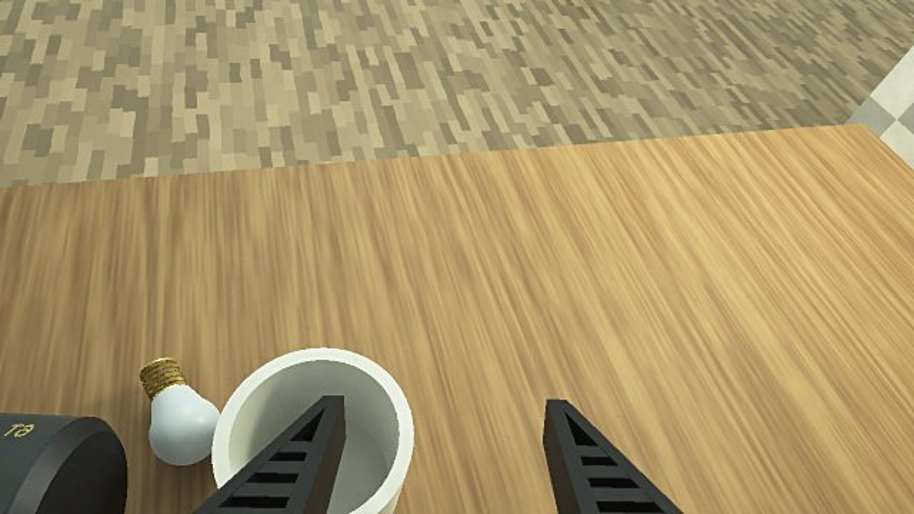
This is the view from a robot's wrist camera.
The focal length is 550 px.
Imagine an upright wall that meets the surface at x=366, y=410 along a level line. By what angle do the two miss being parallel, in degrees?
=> 1
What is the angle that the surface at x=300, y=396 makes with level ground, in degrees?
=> 89
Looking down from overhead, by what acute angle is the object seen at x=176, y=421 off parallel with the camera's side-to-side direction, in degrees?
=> 53
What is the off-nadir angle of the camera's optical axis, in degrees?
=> 39
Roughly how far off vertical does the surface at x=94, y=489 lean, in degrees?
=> 0
